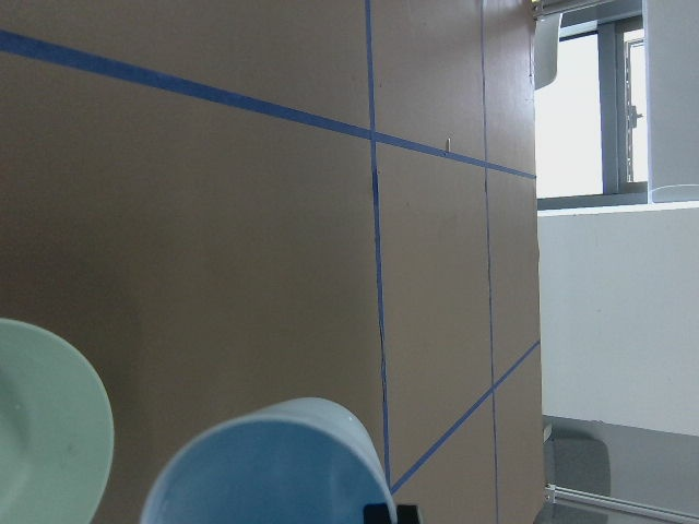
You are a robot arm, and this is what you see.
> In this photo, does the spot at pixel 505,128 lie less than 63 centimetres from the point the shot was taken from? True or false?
False.
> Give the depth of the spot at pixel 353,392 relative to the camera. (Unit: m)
0.502 metres.
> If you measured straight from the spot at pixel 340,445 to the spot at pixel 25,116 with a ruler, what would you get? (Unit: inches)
8.6 inches.
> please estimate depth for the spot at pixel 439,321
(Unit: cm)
69.9 centimetres.
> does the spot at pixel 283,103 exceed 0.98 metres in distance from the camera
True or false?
False.
